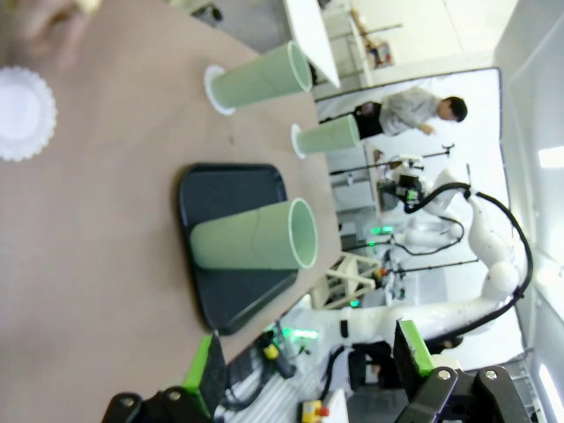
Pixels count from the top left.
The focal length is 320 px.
In terms of distance to the camera, between the black tray at (214, 191) and the cup at (275, 235) the larger belongs to the black tray.
The longest visible dimension of the cup at (275, 235) is 0.17 metres.
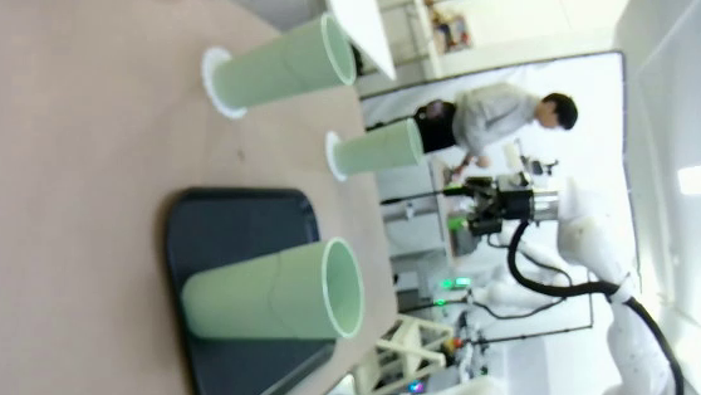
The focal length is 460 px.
In terms of distance to the camera, between the cup at (303, 291) and the black tray at (219, 228) the larger belongs to the black tray.
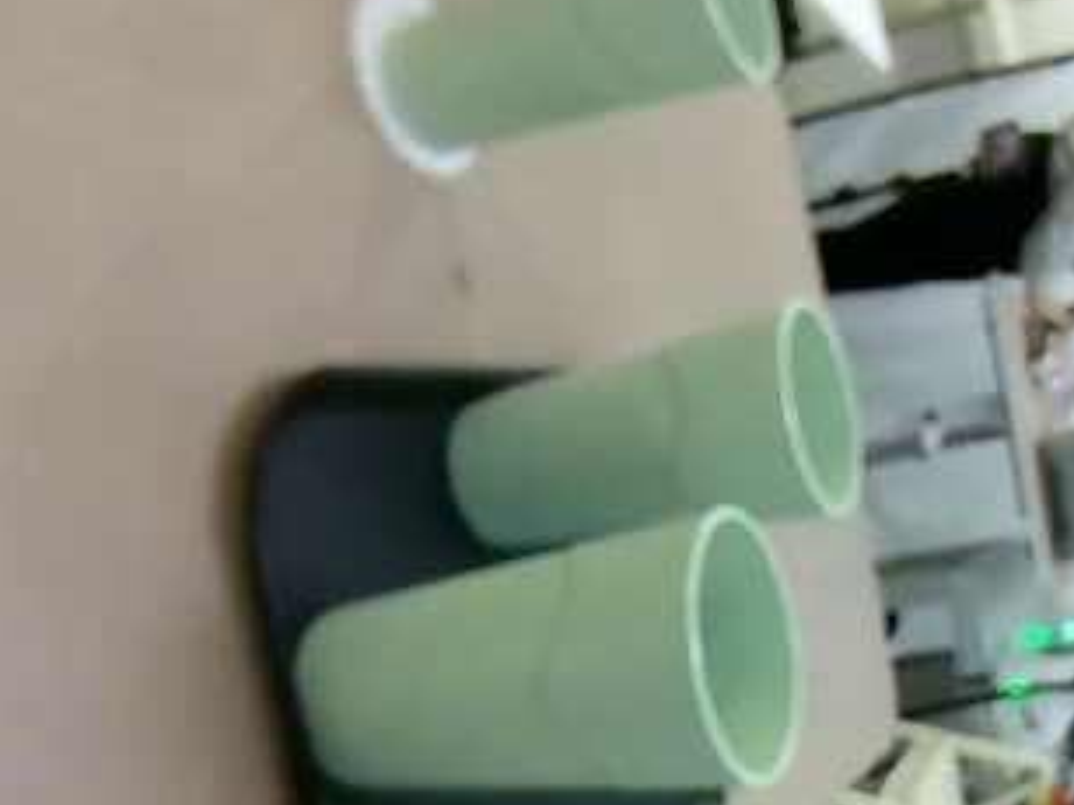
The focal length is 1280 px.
In terms of distance to the camera, between the cup at (627, 663) and the white coaster at (386, 1) the larger belongs to the white coaster.
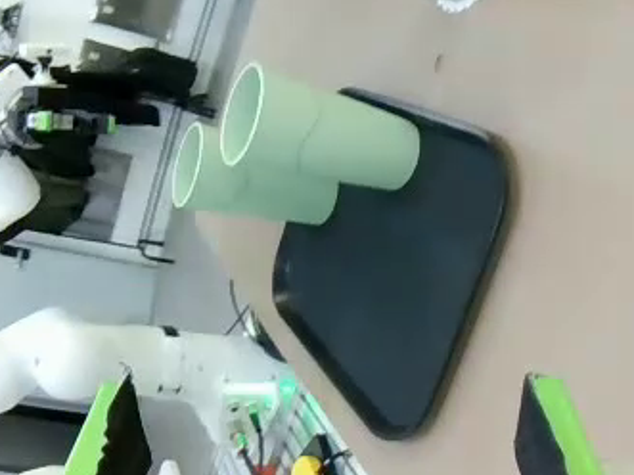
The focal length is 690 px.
In terms of distance to the camera, between the cup at (295, 127) and the black tray at (376, 286) the larger belongs to the black tray.
